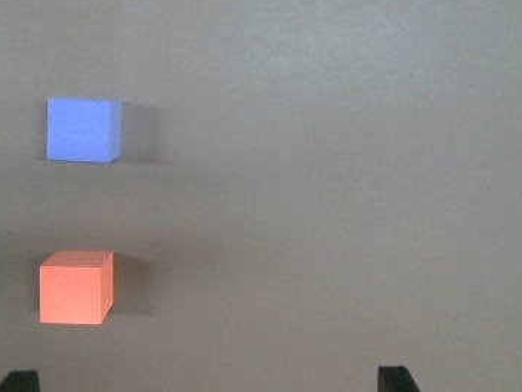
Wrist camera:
> Going to the small light sky-blue matte cube near (85, 126) and then back again, does the gripper move rightward first, in the camera's view? Answer in JSON.
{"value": "no"}
> Where, left or right, would the small light sky-blue matte cube near (85, 126) be in a top-bottom flipped copy of the picture? Answer in JSON.
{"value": "left"}
